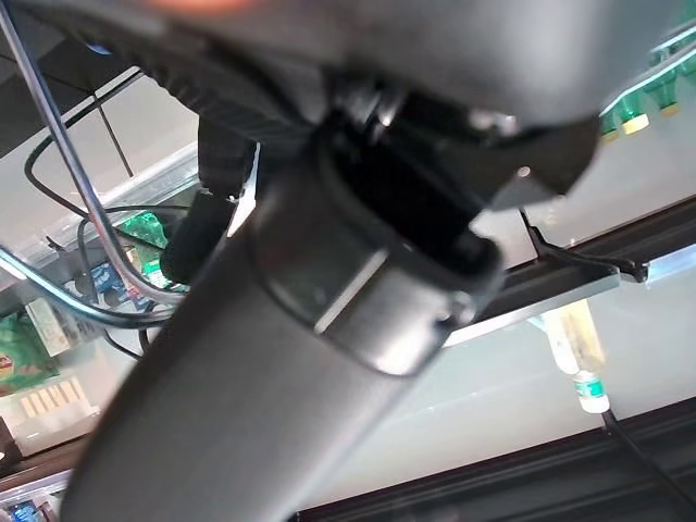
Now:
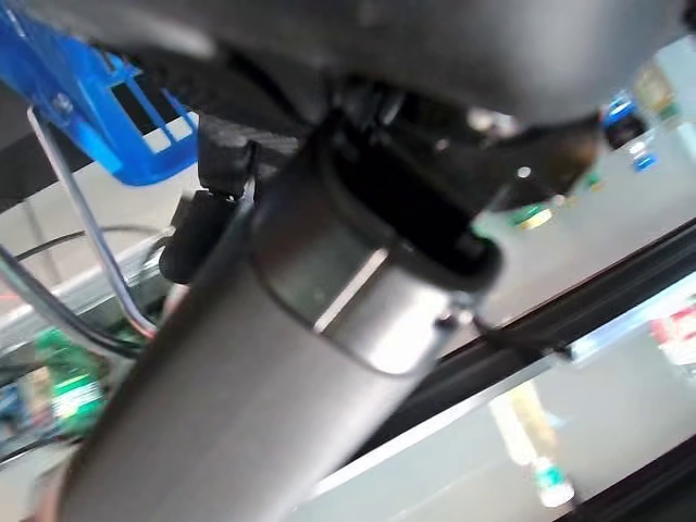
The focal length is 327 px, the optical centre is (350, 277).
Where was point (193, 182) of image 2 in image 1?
hidden
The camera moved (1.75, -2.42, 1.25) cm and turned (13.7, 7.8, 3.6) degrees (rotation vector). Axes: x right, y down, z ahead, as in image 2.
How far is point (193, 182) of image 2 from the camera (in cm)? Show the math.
Same point in image 1: hidden, so can't triangulate
Depth by eye ~ 60.4 cm
